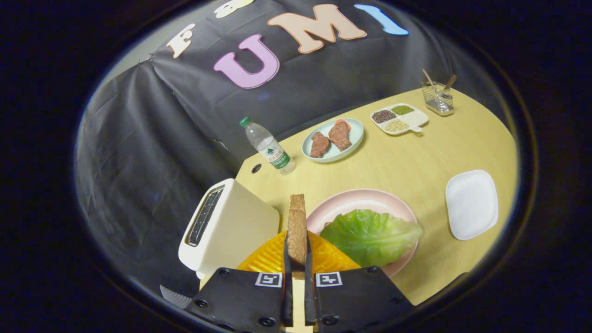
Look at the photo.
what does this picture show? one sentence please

a gripper holds a brown piece that looks like bread over a table set with lettuce, meat, a toaster and a few dishes.

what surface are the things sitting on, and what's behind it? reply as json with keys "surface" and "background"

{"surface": "light wooden table", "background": "black cloth with colourful letters"}

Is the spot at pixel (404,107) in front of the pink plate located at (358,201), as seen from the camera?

No

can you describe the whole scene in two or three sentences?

a fisheye view looks over a light wooden table with a white toaster, a plastic bottle, a plate of brownish meat-like pieces, a lettuce leaf on a pink plate, an empty white plate and a sectioned dish. a black gripper at the bottom is holding a brown, bread-like piece. behind the table, black cloth hangs with big colourful letters on it.

